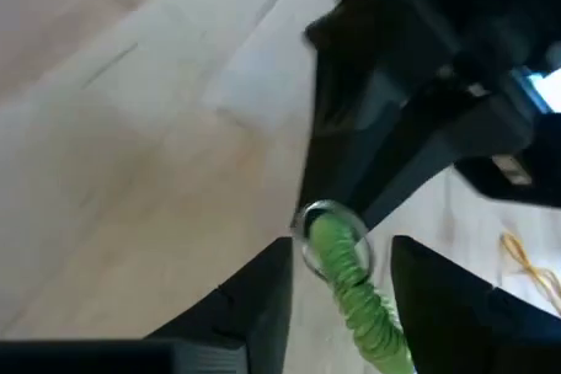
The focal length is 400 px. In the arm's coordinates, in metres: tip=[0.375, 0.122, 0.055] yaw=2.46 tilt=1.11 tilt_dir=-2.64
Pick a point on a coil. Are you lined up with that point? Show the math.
Coil: pixel (361, 298)
Spot straight below the gripper: (230, 325)
Offset right in the image ≈ -0.002 m
Offset up in the image ≈ -0.012 m (as if seen from straight overhead; perspective puts the point's pixel above the landing spot)
Image right, in the arm's axes = (cos(yaw), sin(yaw)) = (cos(2.46), sin(2.46)) = (-0.777, 0.630)
Image up, in the arm's axes = (-sin(yaw), cos(yaw)) = (-0.630, -0.777)
Move = offset right · image right + offset up · image up = -0.002 · (-0.777, 0.630) + (-0.012) · (-0.630, -0.777) = (0.009, 0.008) m
New position = tip + move = (0.375, 0.122) + (0.009, 0.008) = (0.384, 0.130) m
Length of the move = √(0.009² + 0.008²) = 0.012 m
Lined up (within 0.02 m)? 0.012 < 0.02, so yes
